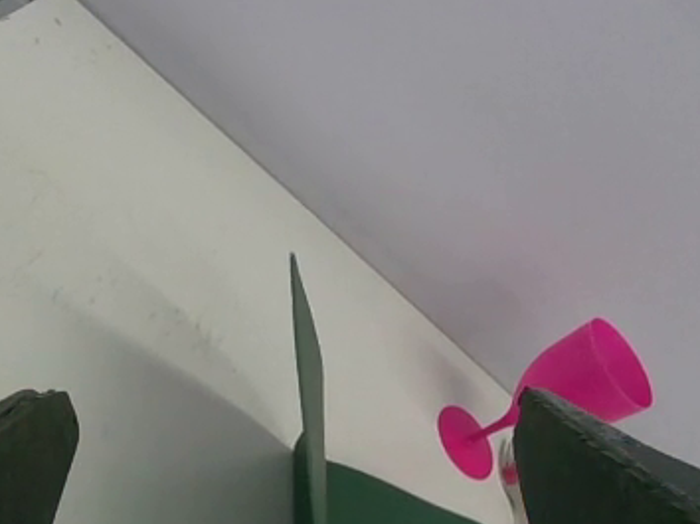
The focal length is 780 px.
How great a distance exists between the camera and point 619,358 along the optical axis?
66.3 cm

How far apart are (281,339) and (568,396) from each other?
232 mm

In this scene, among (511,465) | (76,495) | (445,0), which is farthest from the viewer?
(511,465)

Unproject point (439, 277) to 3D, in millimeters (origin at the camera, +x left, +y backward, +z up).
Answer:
(-90, -795, -17)

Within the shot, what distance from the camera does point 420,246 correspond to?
0.781 meters

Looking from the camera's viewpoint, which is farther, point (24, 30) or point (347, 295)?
point (347, 295)

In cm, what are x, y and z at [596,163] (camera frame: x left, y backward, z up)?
(-21.3, -70.0, 8.5)

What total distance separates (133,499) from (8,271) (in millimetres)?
161

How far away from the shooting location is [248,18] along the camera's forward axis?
689mm

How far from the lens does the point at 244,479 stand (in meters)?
0.510

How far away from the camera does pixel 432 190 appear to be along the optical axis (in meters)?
0.744

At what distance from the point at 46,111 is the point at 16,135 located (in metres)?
0.043

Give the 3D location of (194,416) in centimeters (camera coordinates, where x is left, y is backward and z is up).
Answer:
(10.5, -51.0, -10.4)

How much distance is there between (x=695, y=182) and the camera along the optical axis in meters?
0.692

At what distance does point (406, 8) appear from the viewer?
0.658 meters

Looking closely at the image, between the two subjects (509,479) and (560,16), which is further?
(509,479)

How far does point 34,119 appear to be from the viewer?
1.835 ft

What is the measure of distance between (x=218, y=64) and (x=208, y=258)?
20.7 centimetres

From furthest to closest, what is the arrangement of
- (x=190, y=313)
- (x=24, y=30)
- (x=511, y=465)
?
1. (x=511, y=465)
2. (x=24, y=30)
3. (x=190, y=313)

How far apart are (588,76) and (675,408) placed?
0.377 metres

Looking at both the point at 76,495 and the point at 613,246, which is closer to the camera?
the point at 76,495

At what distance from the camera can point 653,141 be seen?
2.227 ft

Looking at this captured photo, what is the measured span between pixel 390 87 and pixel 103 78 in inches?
9.71
